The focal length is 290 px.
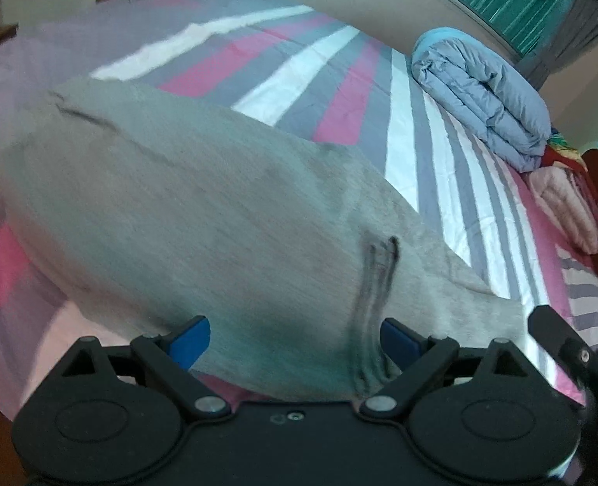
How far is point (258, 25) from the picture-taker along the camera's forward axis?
0.502m

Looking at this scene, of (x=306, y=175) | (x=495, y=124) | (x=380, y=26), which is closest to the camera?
(x=306, y=175)

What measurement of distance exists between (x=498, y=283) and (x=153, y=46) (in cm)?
62.3

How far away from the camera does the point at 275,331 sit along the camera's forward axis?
0.182 m

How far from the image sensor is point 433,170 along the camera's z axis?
415 mm

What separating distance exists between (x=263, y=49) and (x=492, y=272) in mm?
516

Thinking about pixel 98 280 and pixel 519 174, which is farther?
pixel 519 174

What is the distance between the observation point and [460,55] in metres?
0.592

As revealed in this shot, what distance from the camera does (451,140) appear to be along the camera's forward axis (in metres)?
0.538

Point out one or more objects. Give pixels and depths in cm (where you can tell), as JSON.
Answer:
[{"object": "pants", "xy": [210, 222]}, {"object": "bed", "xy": [401, 145], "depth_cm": 41.0}]

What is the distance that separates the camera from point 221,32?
416mm

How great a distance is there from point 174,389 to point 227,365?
0.106 metres

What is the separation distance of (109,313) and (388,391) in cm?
16.0

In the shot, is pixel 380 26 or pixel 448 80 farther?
pixel 380 26

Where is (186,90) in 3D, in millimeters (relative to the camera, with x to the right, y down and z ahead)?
(-133, -183, 292)

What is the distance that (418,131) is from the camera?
0.474m

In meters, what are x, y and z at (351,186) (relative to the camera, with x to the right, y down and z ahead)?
(0.051, -0.056, 0.276)

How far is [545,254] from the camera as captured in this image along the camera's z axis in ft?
1.742
